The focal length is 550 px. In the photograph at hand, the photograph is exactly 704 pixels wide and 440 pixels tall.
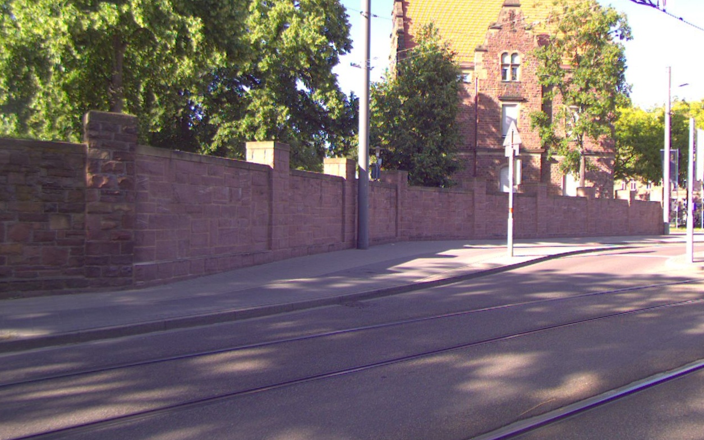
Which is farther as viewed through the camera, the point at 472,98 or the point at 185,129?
the point at 472,98

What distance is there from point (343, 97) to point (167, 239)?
24150mm

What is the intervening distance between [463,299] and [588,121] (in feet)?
107

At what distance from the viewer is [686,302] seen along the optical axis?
8.96 m

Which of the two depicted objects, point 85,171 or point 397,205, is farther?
point 397,205

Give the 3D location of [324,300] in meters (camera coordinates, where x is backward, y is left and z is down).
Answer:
(-8.99, 0.44, 1.25)

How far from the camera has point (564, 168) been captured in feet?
136

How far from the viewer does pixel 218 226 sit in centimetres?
1136

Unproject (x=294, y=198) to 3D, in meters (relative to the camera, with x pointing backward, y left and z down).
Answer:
(-14.14, 1.46, -0.53)

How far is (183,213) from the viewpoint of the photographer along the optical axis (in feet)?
33.9

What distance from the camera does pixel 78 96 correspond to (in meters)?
19.6

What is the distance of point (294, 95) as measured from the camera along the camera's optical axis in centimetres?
3468

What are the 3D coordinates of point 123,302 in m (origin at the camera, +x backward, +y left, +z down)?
(-7.86, 3.19, 1.11)

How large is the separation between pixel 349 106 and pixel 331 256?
22323 millimetres

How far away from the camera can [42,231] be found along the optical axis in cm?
864

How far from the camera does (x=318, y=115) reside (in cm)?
3546

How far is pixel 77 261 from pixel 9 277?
36.5 inches

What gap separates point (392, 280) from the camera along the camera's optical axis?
1054 cm

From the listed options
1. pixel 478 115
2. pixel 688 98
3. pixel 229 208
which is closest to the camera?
pixel 229 208

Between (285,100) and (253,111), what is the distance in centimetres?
205

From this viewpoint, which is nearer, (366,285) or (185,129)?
(366,285)

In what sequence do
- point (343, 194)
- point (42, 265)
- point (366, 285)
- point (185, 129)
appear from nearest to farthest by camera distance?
1. point (42, 265)
2. point (366, 285)
3. point (343, 194)
4. point (185, 129)

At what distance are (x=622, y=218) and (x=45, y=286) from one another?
32.5 metres
